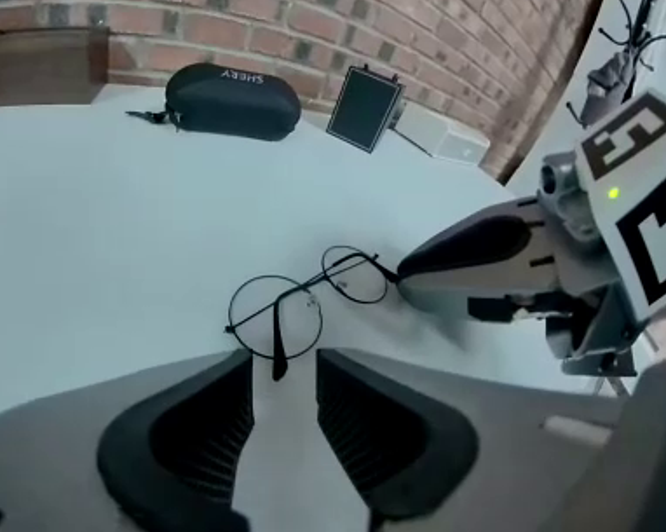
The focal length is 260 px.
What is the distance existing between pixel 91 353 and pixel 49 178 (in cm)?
16.0

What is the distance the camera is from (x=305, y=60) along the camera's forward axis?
0.417 metres

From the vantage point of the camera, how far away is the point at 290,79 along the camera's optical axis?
43.5 cm

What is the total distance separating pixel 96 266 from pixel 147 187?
8.6 centimetres

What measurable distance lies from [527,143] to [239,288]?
1.546 metres

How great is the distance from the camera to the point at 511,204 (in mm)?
178

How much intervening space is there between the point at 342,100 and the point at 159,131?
280 mm

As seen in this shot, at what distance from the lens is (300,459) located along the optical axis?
0.109 meters

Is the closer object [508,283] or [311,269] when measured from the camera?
[508,283]

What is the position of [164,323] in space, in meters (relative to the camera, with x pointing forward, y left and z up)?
(0.119, 0.085, -0.033)

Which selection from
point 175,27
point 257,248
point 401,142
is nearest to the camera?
point 257,248

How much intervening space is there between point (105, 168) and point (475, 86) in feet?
3.120

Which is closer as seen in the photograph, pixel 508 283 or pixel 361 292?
pixel 508 283

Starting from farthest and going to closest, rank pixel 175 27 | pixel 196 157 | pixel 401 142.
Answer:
1. pixel 401 142
2. pixel 175 27
3. pixel 196 157

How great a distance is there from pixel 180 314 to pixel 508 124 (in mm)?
1278

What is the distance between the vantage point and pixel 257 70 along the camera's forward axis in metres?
0.391

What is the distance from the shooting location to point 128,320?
0.362ft

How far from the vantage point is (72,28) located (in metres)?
0.175

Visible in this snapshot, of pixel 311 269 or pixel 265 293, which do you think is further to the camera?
pixel 311 269

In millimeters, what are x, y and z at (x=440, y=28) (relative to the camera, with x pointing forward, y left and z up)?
(477, -289, 555)

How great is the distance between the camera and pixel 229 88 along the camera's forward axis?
0.749ft

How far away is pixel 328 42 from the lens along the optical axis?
408 mm

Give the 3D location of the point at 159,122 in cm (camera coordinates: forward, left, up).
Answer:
(24.0, 20.4, 16.7)
